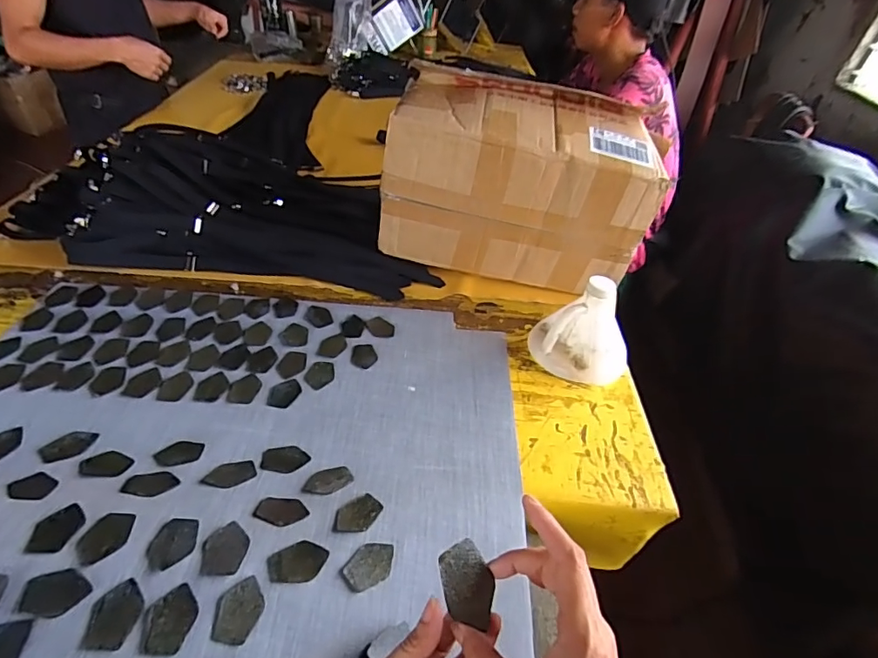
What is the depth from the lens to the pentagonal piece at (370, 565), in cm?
50.0
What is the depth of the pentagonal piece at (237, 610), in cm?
44.9
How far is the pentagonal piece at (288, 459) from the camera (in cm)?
59.9
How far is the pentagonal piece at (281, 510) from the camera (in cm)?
53.2
